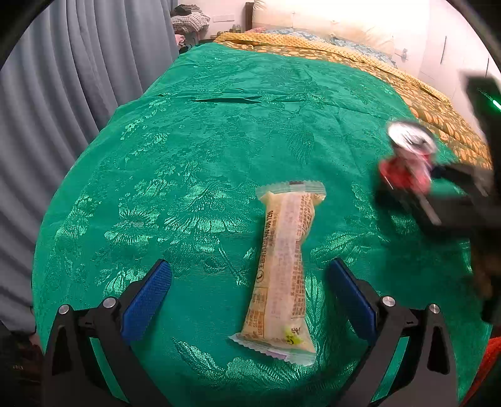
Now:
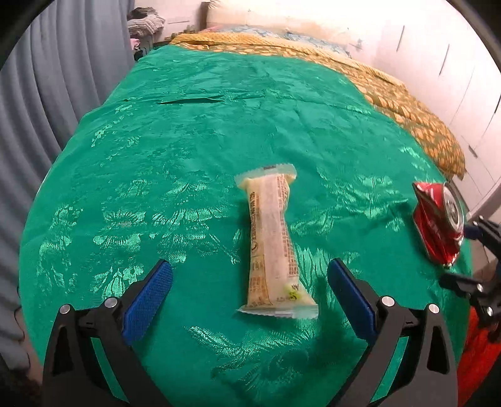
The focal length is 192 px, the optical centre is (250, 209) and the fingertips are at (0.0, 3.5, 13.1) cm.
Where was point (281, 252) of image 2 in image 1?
[288, 289]
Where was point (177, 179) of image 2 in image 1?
[196, 183]
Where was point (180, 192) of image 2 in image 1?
[197, 198]
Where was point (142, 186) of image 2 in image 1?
[161, 186]
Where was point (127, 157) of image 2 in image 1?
[152, 154]
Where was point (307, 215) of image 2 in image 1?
[332, 241]
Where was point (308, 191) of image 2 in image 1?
[338, 213]
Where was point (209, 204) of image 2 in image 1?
[225, 216]
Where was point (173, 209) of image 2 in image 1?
[187, 215]
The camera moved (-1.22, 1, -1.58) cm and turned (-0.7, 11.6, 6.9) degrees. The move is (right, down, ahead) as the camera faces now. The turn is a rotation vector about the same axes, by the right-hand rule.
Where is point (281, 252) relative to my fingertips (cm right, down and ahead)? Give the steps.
Match in image 1: (288, 289)
Lens distortion: too large to triangulate
Depth: about 9.5 cm
Right of the camera = (x - centre x) * depth / focal length = (281 - 250) * 9.5 / 192 = 1.5 cm
Down from the camera = (y - centre y) * depth / focal length = (252 - 209) * 9.5 / 192 = 2.1 cm
Offset = (right, down, depth) - fingertips = (1.5, 2.1, 9.5) - (0.0, 3.5, 13.1) = (1.5, -1.4, -3.6) cm
If I closed now, would that point be between the fingertips? no
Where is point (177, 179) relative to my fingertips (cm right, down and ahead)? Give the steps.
Match in image 1: (196, 183)
Lens distortion: too large to triangulate
Depth: about 15.3 cm
Right of the camera: about -6.2 cm
Down from the camera: about -2.5 cm
Offset = (right, down, depth) - fingertips = (-6.2, -2.5, 15.3) - (0.0, 3.5, 13.1) = (-6.2, -6.0, 2.2) cm
If I closed now, would that point be between the fingertips? no
